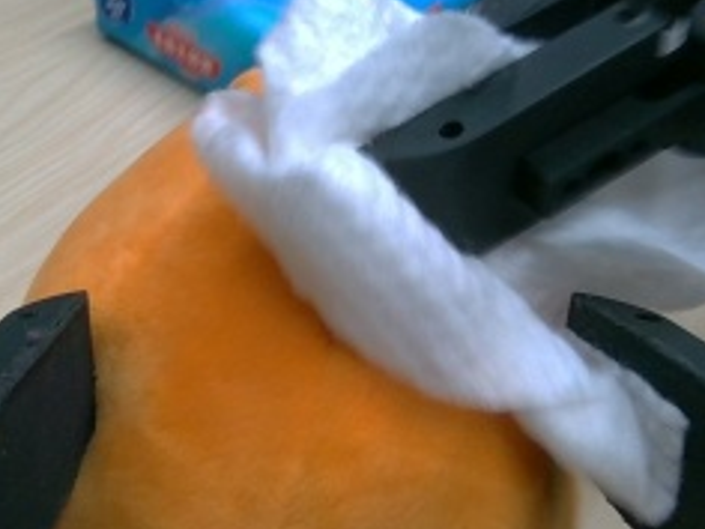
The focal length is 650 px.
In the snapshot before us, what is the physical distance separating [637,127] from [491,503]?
2.06 inches

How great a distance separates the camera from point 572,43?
0.276 ft

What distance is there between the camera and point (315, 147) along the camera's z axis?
80mm

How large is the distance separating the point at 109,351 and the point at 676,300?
81mm

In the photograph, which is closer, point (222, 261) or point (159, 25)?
point (222, 261)

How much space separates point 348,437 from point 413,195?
0.035 meters

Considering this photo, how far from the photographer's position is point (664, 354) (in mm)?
79

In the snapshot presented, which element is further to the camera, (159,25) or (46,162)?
(159,25)

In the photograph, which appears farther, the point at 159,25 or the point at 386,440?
the point at 159,25

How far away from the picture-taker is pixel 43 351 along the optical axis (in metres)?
0.070

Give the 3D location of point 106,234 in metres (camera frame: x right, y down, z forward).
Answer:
(-0.038, -0.005, 0.096)

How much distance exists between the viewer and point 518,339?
0.258ft

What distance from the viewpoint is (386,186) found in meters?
0.081

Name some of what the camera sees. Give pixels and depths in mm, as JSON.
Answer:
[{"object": "white wipe", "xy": [413, 273], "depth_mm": 83}, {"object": "orange ball", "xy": [264, 434], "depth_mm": 87}]

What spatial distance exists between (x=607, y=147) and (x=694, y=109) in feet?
0.041

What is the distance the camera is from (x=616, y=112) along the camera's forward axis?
0.086m

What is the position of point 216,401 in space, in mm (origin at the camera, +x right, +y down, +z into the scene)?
(-18, 18, 84)

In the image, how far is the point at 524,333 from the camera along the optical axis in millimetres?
78
